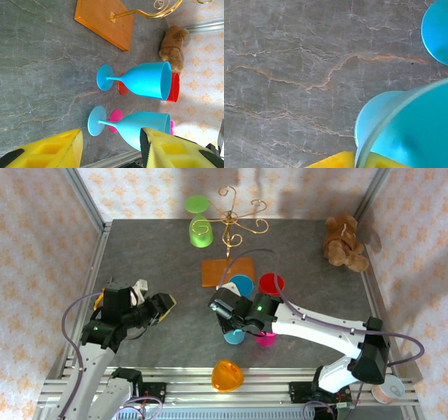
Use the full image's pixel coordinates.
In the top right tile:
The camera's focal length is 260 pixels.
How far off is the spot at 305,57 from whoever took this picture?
273 mm.

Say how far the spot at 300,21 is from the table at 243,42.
64 mm.

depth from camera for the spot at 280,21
278 mm.

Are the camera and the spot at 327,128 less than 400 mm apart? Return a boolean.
True

